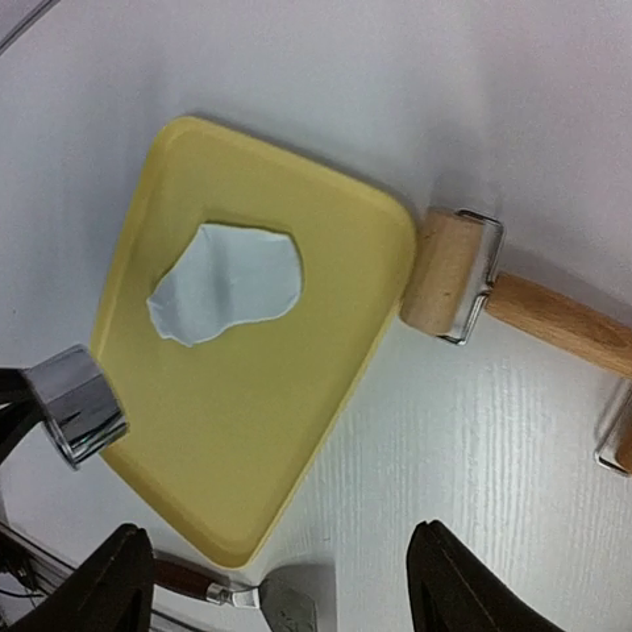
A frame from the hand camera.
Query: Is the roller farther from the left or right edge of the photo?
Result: Left.
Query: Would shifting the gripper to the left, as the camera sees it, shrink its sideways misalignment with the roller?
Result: No.
